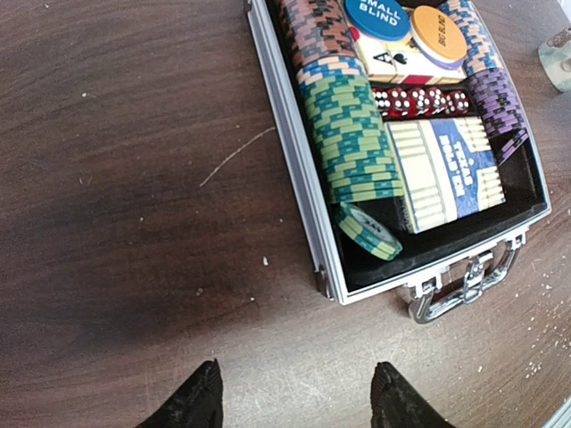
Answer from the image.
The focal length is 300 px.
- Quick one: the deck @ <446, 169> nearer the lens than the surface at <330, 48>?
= no
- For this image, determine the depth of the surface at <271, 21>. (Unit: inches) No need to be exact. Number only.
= 6
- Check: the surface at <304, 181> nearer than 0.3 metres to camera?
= yes
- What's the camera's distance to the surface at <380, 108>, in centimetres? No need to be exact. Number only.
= 16
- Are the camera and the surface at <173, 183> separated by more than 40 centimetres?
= no
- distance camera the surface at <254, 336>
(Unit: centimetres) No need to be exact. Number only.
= 16
